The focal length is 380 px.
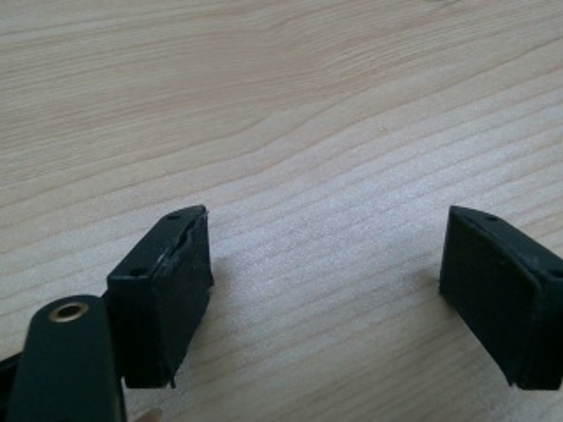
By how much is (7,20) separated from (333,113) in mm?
151

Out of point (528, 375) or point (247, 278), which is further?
point (247, 278)

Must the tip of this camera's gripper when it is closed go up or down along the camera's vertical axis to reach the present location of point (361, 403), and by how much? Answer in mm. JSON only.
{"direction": "down", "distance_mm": 39}

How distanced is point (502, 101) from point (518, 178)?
0.035m

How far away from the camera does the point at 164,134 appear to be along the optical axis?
0.135 m

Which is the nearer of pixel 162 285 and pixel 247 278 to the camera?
pixel 162 285

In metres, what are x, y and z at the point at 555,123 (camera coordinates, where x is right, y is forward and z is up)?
(0.098, 0.133, 0.031)

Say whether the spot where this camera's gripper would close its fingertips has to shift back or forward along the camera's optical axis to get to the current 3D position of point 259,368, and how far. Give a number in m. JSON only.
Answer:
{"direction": "back", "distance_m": 0.017}

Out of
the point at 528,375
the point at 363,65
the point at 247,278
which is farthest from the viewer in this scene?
the point at 363,65

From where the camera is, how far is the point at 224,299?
0.105 metres

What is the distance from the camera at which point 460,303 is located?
8.7 centimetres

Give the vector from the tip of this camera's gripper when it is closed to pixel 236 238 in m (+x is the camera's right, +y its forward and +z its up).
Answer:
(-0.025, 0.001, -0.001)

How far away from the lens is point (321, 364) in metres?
0.096

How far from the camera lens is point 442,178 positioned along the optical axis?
0.123 metres

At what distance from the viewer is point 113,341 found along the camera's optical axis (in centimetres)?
6.2

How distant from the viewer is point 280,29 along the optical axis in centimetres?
16.2

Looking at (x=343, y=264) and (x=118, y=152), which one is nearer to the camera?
(x=343, y=264)

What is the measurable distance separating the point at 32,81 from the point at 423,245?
156mm

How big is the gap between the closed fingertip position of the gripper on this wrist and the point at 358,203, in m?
0.017

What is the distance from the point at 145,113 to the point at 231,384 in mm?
98

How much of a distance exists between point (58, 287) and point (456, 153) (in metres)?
0.130

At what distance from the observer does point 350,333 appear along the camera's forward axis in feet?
0.326

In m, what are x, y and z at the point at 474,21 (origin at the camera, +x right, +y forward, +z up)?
(0.084, 0.163, 0.082)

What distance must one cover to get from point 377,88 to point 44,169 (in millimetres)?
121

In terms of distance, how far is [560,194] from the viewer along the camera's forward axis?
0.390ft

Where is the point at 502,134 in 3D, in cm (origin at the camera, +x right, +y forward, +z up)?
(7.7, 13.1, 2.7)

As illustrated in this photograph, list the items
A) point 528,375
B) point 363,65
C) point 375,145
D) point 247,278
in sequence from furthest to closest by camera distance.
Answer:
point 363,65 → point 375,145 → point 247,278 → point 528,375
